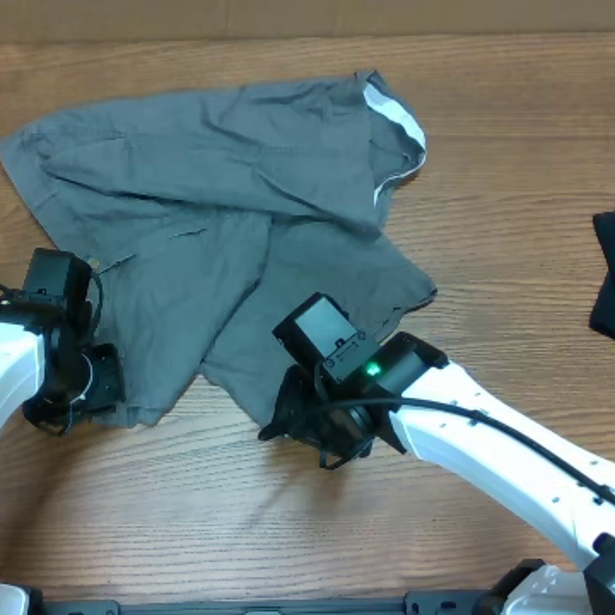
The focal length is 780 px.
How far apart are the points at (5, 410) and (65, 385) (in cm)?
16.1
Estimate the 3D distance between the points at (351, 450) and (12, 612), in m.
0.34
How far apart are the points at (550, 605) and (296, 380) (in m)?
0.29
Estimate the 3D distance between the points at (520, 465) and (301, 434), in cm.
28.4
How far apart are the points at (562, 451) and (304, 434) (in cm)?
29.9
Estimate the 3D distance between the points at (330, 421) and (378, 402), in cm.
14.0
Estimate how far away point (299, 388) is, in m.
0.76
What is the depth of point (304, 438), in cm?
75.6
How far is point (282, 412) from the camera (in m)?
0.75
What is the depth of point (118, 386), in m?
0.79
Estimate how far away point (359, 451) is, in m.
0.76
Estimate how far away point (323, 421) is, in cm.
71.9
